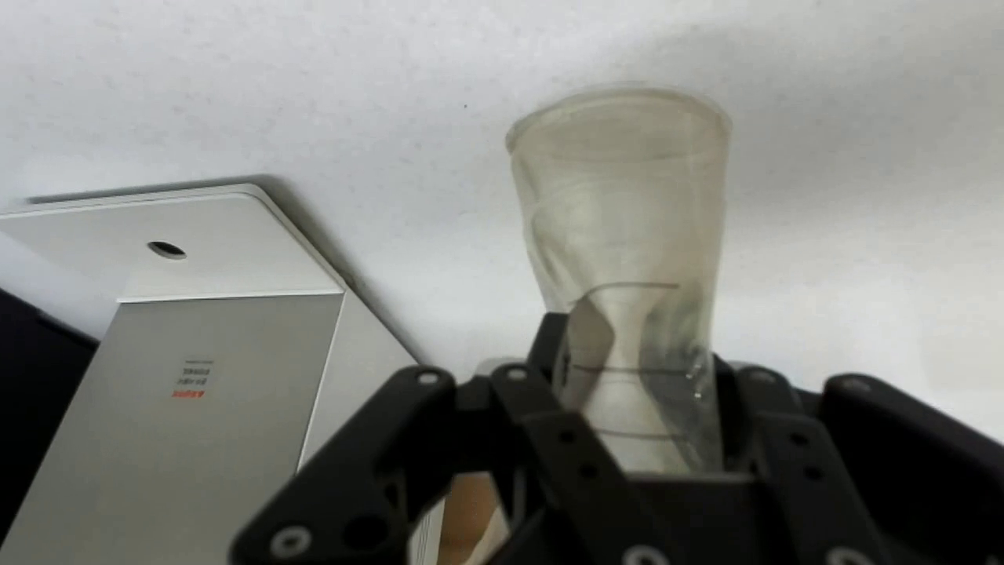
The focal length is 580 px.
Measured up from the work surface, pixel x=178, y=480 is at 14.2 cm.
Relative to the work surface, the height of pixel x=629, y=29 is 0.0 cm.
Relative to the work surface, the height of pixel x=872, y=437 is 15.5 cm.
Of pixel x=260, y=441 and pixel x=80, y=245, pixel x=260, y=441 is higher.
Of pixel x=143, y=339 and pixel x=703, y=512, pixel x=143, y=339 is lower.
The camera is 19.3 cm above the work surface.
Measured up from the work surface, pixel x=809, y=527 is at 17.9 cm.
